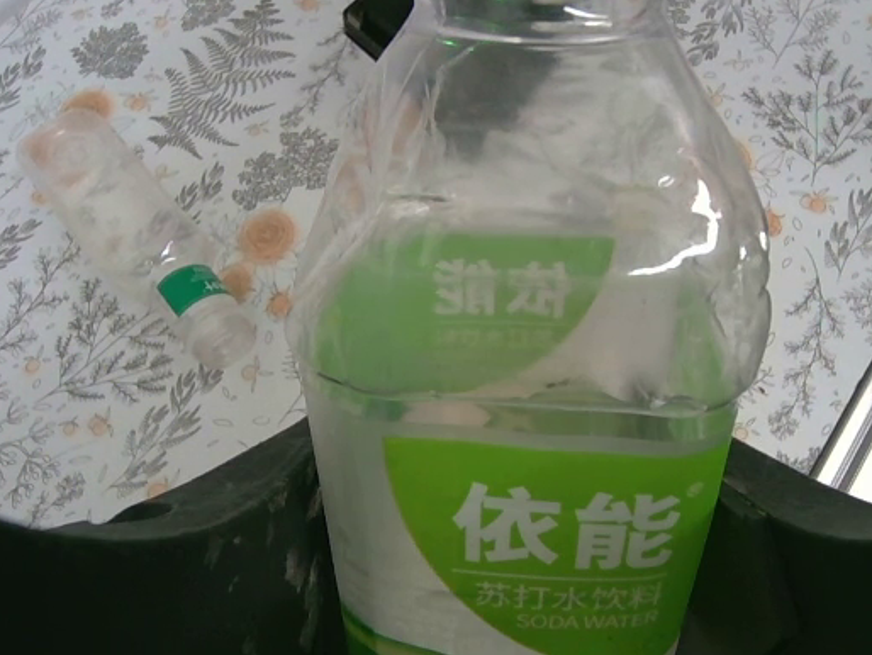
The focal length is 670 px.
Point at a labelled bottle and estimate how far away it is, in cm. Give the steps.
Pixel: (124, 221)
Edge pixels: (105, 272), (179, 207)
Apparent size = √((179 - 105)² + (272 - 207)²) = 98 px
Actual size ≈ 6.6 cm
Distance from the camera = focal length × actual size / apparent size = 670 × 6.6 / 98 = 45.1 cm
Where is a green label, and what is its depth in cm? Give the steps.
Pixel: (192, 284)
Edge pixels: (166, 298), (214, 274)
Apparent size = √((214 - 166)² + (298 - 274)²) = 54 px
Actual size ≈ 3.1 cm
Distance from the camera = focal length × actual size / apparent size = 670 × 3.1 / 54 = 38.5 cm
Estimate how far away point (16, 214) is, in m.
0.483
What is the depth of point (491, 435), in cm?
7.9
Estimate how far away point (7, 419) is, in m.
0.427
